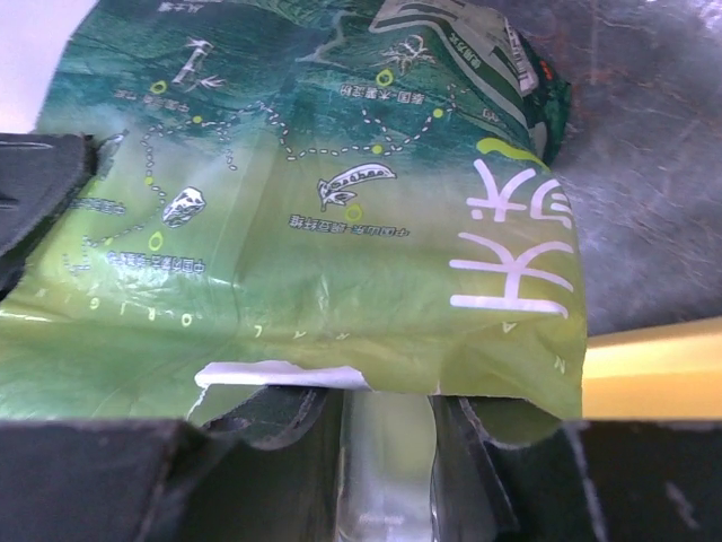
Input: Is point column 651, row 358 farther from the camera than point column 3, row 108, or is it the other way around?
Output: Point column 3, row 108 is deeper.
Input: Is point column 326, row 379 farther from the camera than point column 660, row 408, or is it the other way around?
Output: Point column 660, row 408 is deeper.
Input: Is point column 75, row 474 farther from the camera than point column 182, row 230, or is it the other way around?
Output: Point column 182, row 230 is deeper.
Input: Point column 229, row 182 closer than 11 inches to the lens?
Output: Yes
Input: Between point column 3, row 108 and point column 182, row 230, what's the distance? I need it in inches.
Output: The distance is about 27.5 inches.
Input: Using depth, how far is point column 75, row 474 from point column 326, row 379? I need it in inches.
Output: It comes to 2.5 inches.
